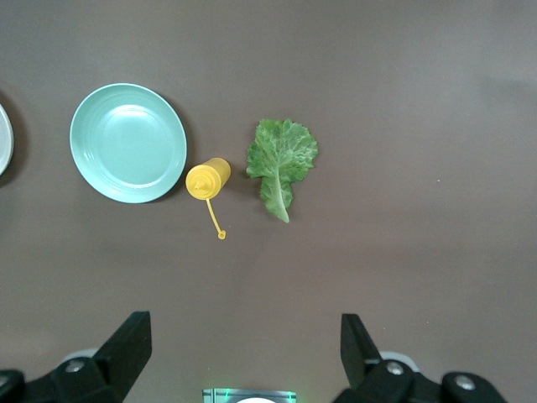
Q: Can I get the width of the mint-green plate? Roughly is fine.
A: 19 centimetres.
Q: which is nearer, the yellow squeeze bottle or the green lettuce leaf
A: The yellow squeeze bottle.
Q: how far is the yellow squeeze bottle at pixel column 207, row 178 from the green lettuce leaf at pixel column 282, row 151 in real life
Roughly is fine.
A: 17 centimetres.
